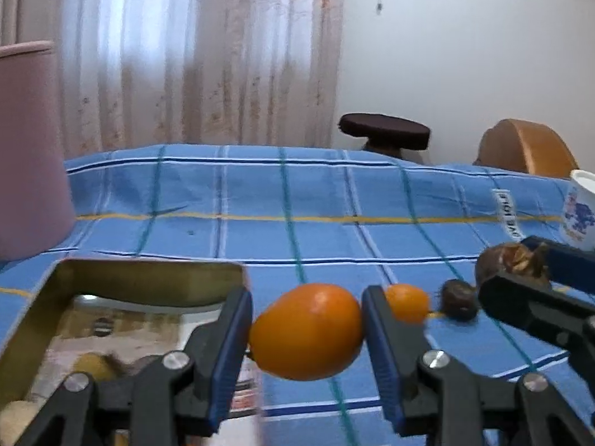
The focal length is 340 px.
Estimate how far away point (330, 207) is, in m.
0.40
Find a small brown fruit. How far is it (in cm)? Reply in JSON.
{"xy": [458, 299], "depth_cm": 25.1}
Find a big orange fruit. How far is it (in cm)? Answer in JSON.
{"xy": [308, 332], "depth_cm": 10.0}
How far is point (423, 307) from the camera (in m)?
0.24
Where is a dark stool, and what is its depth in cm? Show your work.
Pixel: (383, 131)
Edges: (337, 124), (428, 145)
Size in the image = √((428 − 337)² + (145 − 124)²) = 93 px
Real size ≈ 60.1 cm
Distance = focal length × real size / size in the image = 340 × 60.1 / 93 = 219.7 cm
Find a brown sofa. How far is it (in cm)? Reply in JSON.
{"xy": [523, 145], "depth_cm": 122.8}
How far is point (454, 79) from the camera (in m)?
2.23
